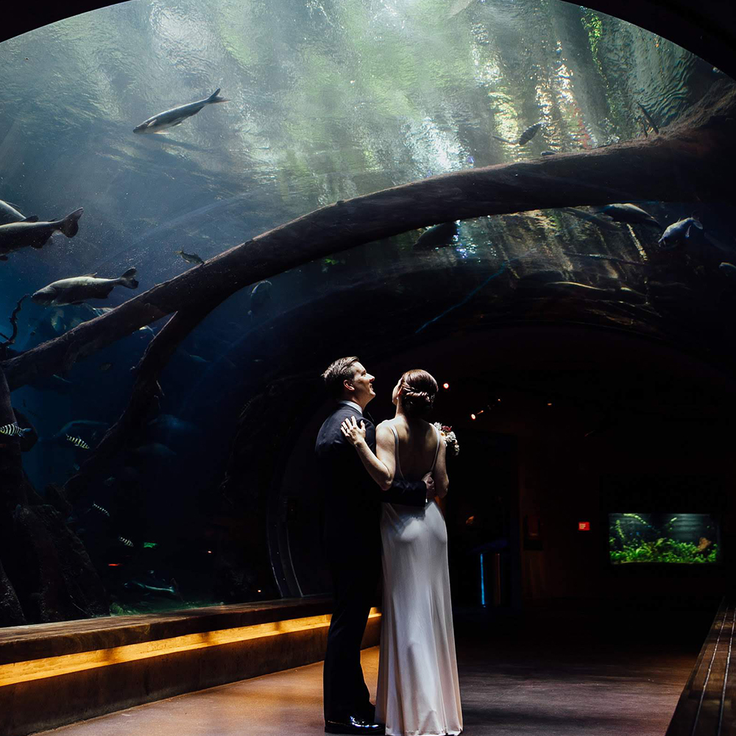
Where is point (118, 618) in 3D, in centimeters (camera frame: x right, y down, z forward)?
(-186, 188, 602)

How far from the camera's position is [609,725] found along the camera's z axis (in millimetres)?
4297

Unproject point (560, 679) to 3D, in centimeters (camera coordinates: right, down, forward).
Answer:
(150, 243, 628)

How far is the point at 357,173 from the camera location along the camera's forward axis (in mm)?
7805

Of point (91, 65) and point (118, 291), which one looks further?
point (118, 291)

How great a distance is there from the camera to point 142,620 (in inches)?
227

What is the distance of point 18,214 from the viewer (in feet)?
25.3

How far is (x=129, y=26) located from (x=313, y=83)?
153cm

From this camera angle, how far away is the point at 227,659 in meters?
6.20

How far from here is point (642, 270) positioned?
8.83 meters

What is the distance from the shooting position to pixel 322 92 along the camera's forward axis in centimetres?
690

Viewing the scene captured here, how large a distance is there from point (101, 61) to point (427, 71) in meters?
2.68

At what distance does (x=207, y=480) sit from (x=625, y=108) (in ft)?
22.1

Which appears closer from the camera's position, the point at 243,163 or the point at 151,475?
the point at 243,163

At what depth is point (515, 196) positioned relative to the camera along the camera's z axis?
25.8 ft

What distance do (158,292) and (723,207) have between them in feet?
19.1

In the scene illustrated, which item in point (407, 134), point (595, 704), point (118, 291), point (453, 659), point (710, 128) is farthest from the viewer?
point (118, 291)

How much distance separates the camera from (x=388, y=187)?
8023 millimetres

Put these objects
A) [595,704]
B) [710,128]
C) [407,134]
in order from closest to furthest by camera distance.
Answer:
1. [595,704]
2. [710,128]
3. [407,134]

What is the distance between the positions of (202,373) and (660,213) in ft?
18.3

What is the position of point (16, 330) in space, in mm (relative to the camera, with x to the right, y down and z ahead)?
(-3594, -388, 8219)

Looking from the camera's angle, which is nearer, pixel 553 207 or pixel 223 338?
pixel 553 207

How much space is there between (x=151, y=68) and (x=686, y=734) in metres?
6.09
